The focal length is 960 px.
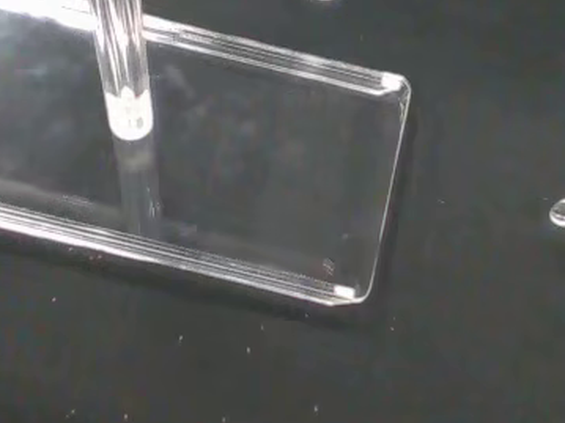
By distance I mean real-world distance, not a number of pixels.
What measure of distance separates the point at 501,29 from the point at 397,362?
0.148 m

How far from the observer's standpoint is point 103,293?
335 mm

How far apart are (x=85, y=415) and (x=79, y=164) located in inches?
3.56

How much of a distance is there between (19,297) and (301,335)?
0.318 feet

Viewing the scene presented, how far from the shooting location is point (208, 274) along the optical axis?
0.340 meters

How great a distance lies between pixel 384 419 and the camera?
32.5 centimetres

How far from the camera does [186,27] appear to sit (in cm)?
37.8

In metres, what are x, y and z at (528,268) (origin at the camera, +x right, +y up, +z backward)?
(0.089, -0.021, -0.350)

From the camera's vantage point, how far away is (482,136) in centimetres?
37.0

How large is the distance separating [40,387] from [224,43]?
14.7cm

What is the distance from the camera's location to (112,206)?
34.6 centimetres

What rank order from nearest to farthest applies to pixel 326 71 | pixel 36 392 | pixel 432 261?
pixel 36 392 → pixel 432 261 → pixel 326 71

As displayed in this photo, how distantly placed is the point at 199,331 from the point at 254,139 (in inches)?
3.00

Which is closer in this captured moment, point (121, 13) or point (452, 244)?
point (121, 13)

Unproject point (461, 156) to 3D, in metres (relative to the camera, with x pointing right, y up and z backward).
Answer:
(0.069, 0.021, -0.366)

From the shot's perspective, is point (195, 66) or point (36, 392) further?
point (195, 66)

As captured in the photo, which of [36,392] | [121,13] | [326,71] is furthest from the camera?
[326,71]

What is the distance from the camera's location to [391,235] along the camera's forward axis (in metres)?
0.351

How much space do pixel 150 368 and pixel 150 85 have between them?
0.109 meters

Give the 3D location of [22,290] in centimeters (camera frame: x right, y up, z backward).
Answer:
(-8.9, -2.7, -33.3)

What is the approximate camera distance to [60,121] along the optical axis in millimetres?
357

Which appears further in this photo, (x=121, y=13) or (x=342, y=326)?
(x=342, y=326)

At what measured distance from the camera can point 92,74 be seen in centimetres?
36.6
